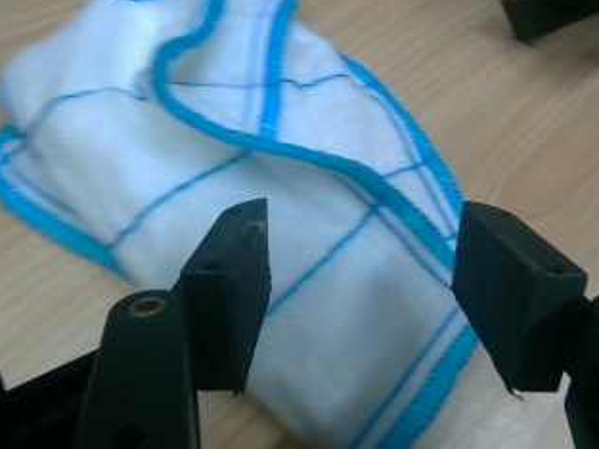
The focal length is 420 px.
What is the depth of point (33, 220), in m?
0.14
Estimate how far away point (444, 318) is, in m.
0.13
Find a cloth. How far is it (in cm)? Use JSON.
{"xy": [188, 109], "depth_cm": 12.8}
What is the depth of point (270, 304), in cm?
12.7
